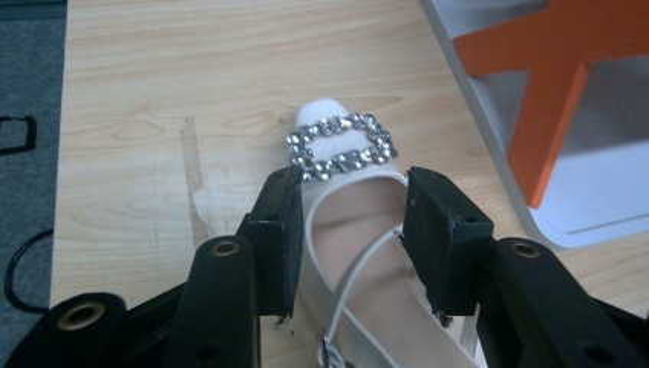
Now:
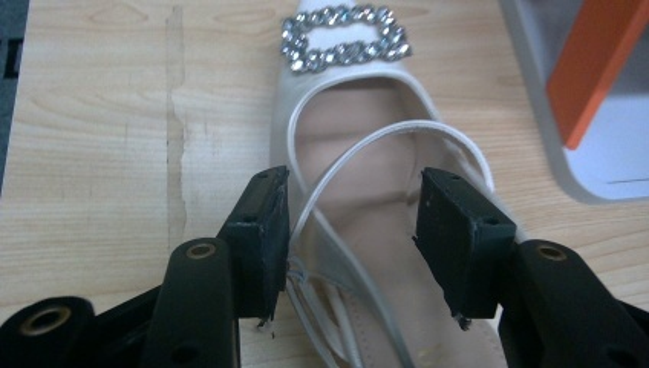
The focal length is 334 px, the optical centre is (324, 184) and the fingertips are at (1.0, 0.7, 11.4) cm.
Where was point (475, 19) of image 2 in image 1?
[441, 101]
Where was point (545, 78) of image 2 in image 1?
[505, 148]
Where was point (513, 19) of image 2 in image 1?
[472, 98]
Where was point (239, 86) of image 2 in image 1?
[250, 184]
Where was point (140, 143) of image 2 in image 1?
[169, 245]
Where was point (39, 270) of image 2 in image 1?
out of view
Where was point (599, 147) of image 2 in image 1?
[557, 204]
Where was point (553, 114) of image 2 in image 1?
[516, 179]
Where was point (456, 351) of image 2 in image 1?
out of view
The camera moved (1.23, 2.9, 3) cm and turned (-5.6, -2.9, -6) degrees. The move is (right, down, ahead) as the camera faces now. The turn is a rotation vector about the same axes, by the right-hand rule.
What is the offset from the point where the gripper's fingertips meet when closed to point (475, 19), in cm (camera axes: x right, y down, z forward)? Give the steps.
Match in image 1: (441, 101)
Lens distortion: small
Corrected for the turn = (441, 101) rotated by (5.6, 2.9, 6) degrees = (474, 78)
Disparity in y = 78 - 19 = 59 px
Pixels from centre = 78 - 184 = -106 px
Depth = (focal length * move down - pixels from centre * move ahead) / disparity = (334 * 2.9 - (-106) * 3) / 59 = (968.6 - (-318)) / 59 = 1286.6 / 59 = 21.8 cm
Right of the camera = (x - centre x) * depth / focal length = (475 - 324) * 21.8 / 334 = 9.9 cm
Down from the camera = (y - centre y) * depth / focal length = (19 - 184) * 21.8 / 334 = -10.8 cm
Offset = (right, down, depth) - fingertips = (9.9, -10.8, 21.8) - (1.0, 0.7, 11.4) = (8.9, -11.5, 10.4) cm
Between the fingers? no
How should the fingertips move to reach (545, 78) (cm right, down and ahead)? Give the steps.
Match in image 1: (505, 148)
Lens distortion: small
Corrected for the turn = (505, 148) rotated by (5.6, 2.9, 6) degrees = (535, 134)
Disparity in y = 134 - 78 = 56 px
Pixels from centre = 134 - 184 = -50 px
Depth = (focal length * move down - pixels from centre * move ahead) / disparity = (334 * 2.9 - (-50) * 3) / 56 = (968.6 - (-150)) / 56 = 1118.6 / 56 = 20.0 cm
Right of the camera: about 13.4 cm
Down from the camera: about -6.4 cm
Offset = (right, down, depth) - fingertips = (13.4, -6.4, 20.0) - (1.0, 0.7, 11.4) = (12.4, -7.1, 8.6) cm
Between the fingers? no
